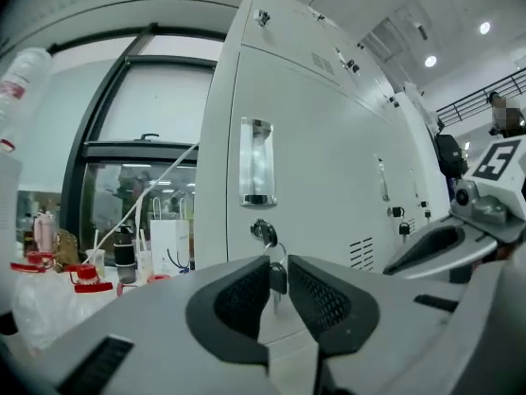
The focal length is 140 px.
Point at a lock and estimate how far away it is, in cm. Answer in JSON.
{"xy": [263, 231], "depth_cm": 15.8}
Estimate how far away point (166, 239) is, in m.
0.445
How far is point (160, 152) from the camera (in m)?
0.709
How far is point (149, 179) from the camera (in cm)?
68.7
